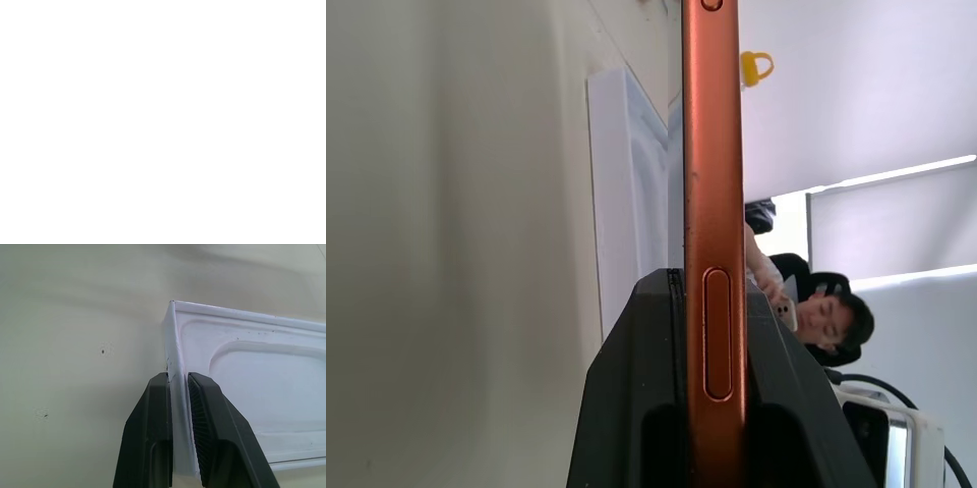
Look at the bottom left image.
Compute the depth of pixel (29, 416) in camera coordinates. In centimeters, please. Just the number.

9.4

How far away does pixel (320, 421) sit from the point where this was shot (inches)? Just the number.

4.5

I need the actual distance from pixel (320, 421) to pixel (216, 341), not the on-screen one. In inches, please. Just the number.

3.0

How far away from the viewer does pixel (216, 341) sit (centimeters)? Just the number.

11.7

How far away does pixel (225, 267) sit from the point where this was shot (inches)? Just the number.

7.4

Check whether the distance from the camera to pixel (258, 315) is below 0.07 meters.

No.

